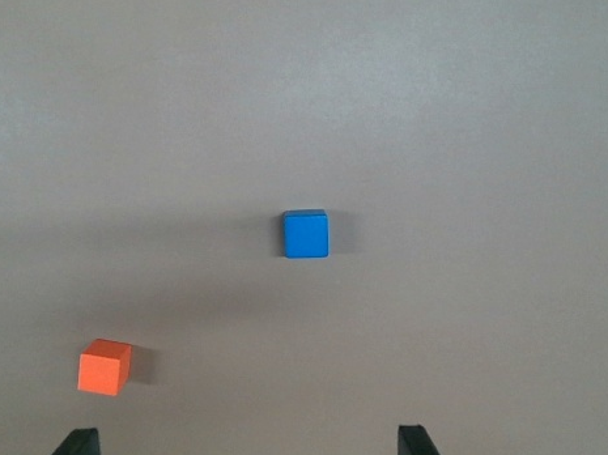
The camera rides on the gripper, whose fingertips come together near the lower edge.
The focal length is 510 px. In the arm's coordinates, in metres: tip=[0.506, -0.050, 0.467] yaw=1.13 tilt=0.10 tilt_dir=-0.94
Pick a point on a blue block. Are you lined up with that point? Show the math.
Blue block: pixel (304, 225)
Where the gripper would land: (287, 226)
Offset right in the picture ≈ 0.018 m
Offset up in the picture ≈ 0.001 m
Picture right, in the arm's axes = (cos(yaw), sin(yaw)) = (cos(1.13), sin(1.13)) = (0.427, 0.904)
Picture up, in the arm's axes = (-sin(yaw), cos(yaw)) = (-0.904, 0.427)
Move = offset right × picture right + offset up × picture up = 0.018 × (0.427, 0.904) + 0.001 × (-0.904, 0.427) = (0.007, 0.017) m
Goal = tip + move = (0.506, -0.050) + (0.007, 0.017) = (0.513, -0.033) m
Length of the move = √(0.007² + 0.017²) = 0.018 m
Lined up (within 0.02 m)? 0.018 < 0.02, so yes
